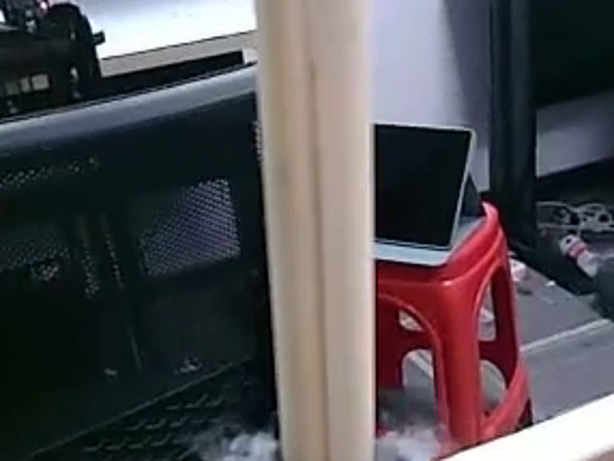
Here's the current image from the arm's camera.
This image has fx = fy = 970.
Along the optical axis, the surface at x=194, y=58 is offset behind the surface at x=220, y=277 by 59 cm.
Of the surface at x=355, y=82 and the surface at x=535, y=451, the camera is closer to the surface at x=355, y=82.
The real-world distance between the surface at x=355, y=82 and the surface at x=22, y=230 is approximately 45 cm.
